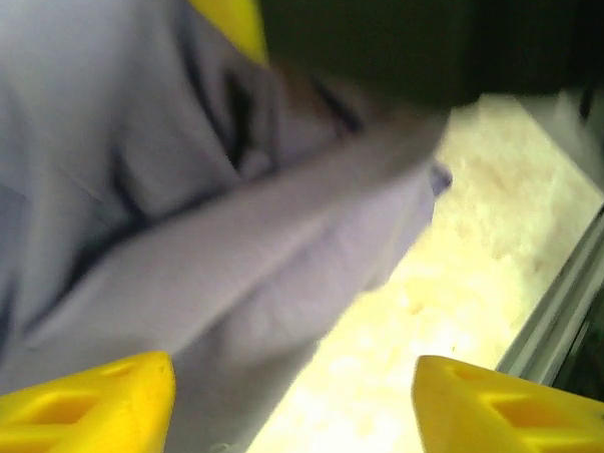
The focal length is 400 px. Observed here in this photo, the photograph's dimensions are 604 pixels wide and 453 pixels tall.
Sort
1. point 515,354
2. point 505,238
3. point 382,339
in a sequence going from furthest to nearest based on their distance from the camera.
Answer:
point 505,238, point 515,354, point 382,339

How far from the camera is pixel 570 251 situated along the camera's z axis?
0.399 metres

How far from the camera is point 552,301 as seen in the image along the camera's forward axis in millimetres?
348

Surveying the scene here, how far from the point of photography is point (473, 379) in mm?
79

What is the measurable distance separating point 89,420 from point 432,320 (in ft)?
0.833

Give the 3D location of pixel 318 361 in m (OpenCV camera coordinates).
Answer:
(0.009, 0.078, 0.228)

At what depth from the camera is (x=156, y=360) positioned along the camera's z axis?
0.279 ft

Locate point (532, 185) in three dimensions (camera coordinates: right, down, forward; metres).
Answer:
(0.248, -0.044, 0.428)

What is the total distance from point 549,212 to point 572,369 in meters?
0.170

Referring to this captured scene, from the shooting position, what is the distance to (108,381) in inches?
2.94

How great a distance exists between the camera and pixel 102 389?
7.1cm

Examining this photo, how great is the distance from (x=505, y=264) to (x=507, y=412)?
0.995 feet

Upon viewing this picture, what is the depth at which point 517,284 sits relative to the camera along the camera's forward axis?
13.32 inches

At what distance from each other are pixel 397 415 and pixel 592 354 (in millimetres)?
195

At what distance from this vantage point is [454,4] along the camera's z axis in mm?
50

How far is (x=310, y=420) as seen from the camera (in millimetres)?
209

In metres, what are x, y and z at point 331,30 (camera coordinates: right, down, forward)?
(0.004, -0.029, 0.058)

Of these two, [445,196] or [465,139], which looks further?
[465,139]

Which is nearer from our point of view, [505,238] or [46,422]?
[46,422]

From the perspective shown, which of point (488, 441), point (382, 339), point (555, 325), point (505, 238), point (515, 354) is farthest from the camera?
point (505, 238)

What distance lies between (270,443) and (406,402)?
0.296 feet

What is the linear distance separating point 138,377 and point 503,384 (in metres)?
0.071

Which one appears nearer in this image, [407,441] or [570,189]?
[407,441]
